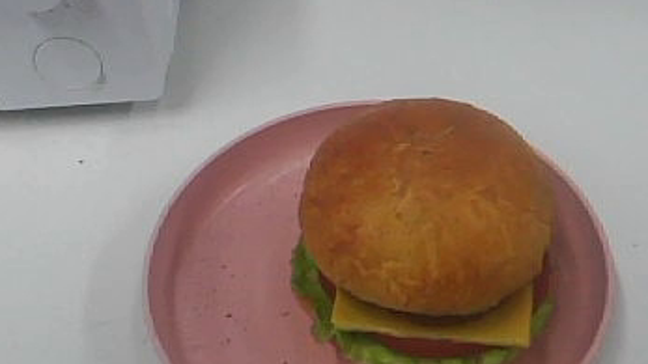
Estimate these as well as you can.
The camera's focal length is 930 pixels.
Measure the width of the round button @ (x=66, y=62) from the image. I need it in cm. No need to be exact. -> 3 cm
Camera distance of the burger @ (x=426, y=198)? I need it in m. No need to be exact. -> 0.34 m
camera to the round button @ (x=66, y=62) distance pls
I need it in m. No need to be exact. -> 0.49 m
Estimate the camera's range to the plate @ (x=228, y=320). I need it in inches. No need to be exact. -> 17 in
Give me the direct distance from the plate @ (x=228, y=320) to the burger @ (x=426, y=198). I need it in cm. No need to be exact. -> 13 cm
